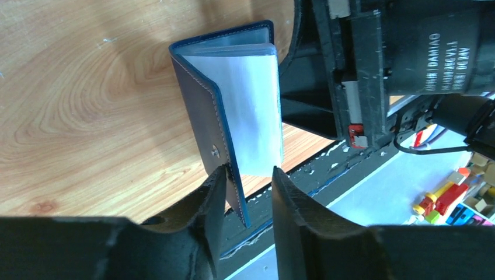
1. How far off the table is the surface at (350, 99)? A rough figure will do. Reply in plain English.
Its height is 4 in.
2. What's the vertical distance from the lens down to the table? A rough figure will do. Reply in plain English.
It's 7 in up.
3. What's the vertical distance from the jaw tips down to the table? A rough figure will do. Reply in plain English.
I'd estimate 3 in.
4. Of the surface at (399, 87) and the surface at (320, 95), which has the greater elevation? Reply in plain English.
It's the surface at (399, 87).
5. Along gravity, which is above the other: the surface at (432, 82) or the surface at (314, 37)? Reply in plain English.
The surface at (432, 82) is higher.
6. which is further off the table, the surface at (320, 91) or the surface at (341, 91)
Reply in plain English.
The surface at (341, 91) is higher.
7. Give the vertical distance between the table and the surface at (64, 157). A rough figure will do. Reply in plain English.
Its height is 0 in.
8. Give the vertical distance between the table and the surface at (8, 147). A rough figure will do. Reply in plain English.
Its height is 0 in.
